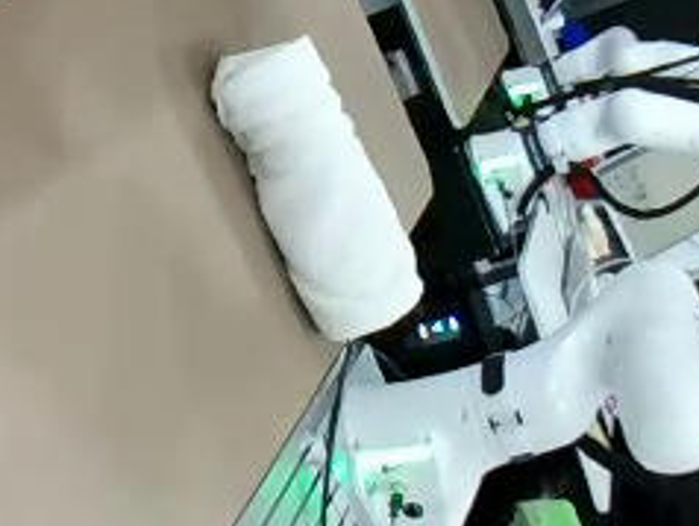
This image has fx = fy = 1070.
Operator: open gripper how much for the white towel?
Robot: around 8.1 centimeters
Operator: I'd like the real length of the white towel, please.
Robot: around 20.7 centimeters
